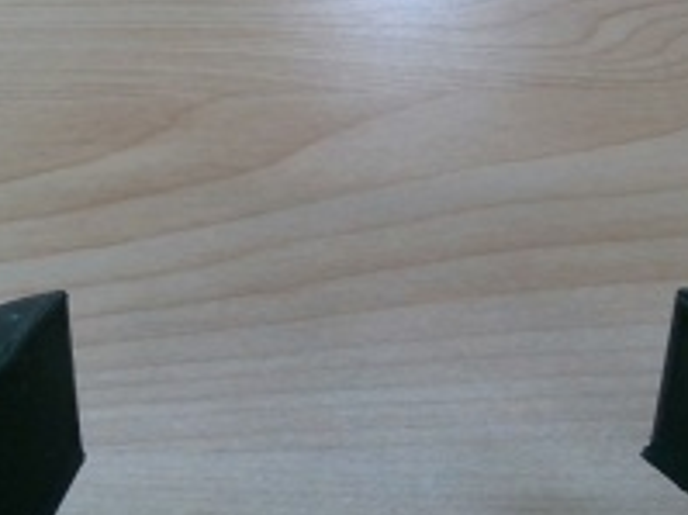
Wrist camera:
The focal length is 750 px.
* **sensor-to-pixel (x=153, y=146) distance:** 16.9 cm
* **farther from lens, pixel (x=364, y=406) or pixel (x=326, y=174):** Pixel (x=326, y=174)
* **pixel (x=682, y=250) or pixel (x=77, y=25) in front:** Pixel (x=682, y=250)
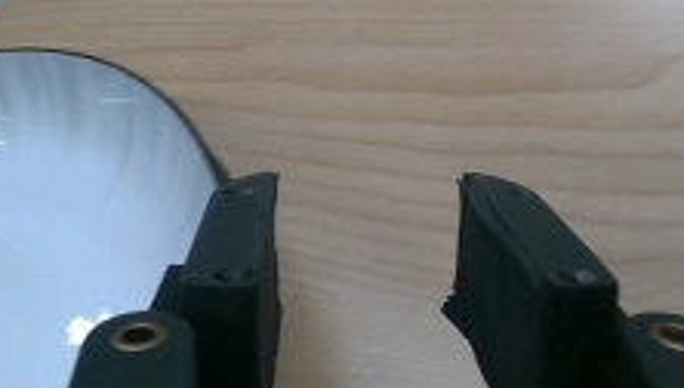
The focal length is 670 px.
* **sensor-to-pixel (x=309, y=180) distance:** 19.0 cm
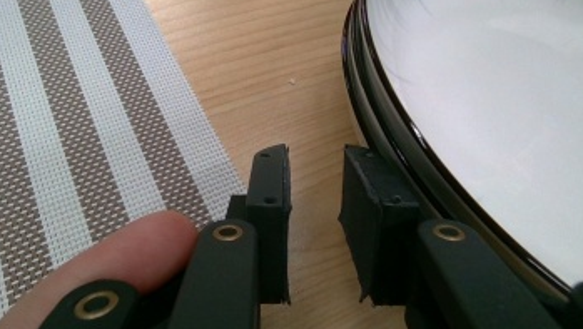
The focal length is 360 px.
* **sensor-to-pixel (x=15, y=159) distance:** 11.3 cm
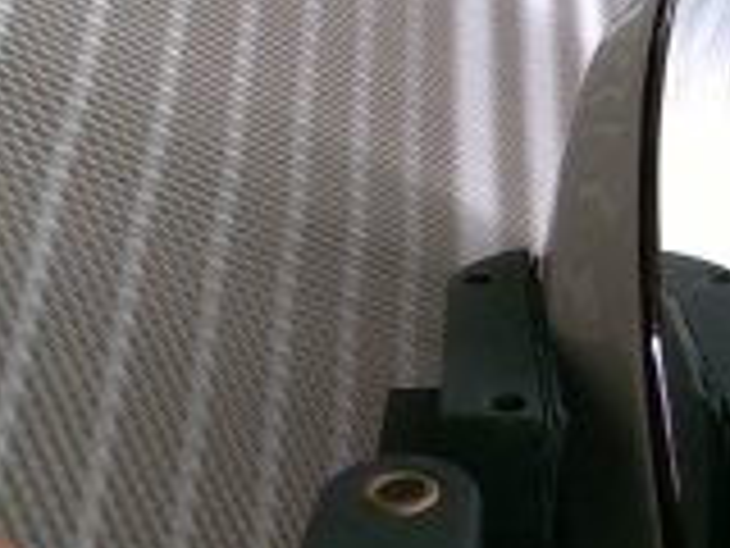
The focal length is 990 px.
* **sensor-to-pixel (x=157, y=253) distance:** 14.6 cm
